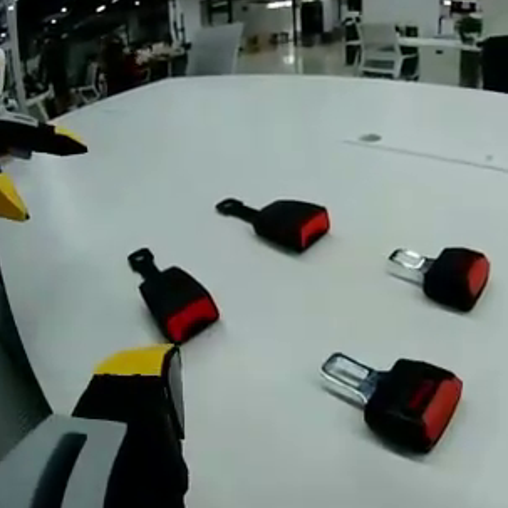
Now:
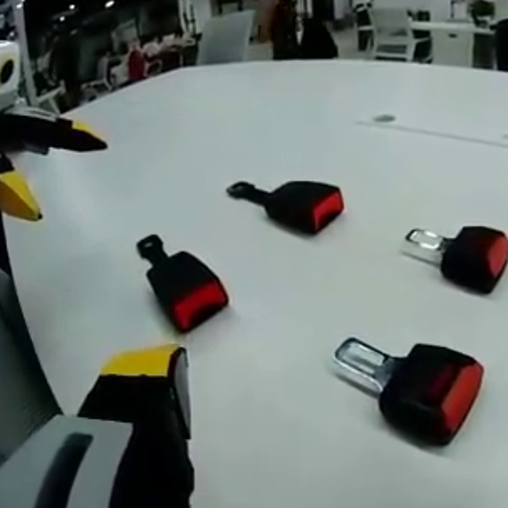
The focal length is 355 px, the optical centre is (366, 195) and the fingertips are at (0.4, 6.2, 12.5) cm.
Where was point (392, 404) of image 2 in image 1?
[377, 415]
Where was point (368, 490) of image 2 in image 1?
[353, 495]
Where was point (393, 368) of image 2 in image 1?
[376, 381]
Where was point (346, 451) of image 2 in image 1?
[332, 460]
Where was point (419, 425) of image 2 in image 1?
[402, 434]
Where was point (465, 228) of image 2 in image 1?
[446, 250]
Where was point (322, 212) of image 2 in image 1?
[309, 231]
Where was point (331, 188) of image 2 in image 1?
[318, 208]
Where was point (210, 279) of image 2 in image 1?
[201, 294]
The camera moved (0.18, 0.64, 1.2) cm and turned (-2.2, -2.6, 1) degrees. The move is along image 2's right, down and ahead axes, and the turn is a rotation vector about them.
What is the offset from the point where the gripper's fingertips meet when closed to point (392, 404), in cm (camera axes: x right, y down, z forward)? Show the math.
Same point in image 1: (377, 415)
Lens distortion: too large to triangulate
Depth by eye: about 17.1 cm
Right of the camera: about 1.5 cm
Down from the camera: about 11.5 cm
From the fingertips = (right, down, depth) - fingertips = (1.5, 11.5, 17.1) - (0.4, 6.2, 12.5) = (1.1, 5.3, 4.6) cm
Between the fingers? no
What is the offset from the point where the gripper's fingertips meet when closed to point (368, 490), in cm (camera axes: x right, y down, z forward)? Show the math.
Same point in image 1: (353, 495)
Lens distortion: too large to triangulate
Depth by eye: about 14.0 cm
Right of the camera: about 0.1 cm
Down from the camera: about 15.7 cm
From the fingertips = (right, down, depth) - fingertips = (0.1, 15.7, 14.0) - (0.4, 6.2, 12.5) = (-0.3, 9.5, 1.5) cm
Between the fingers? no
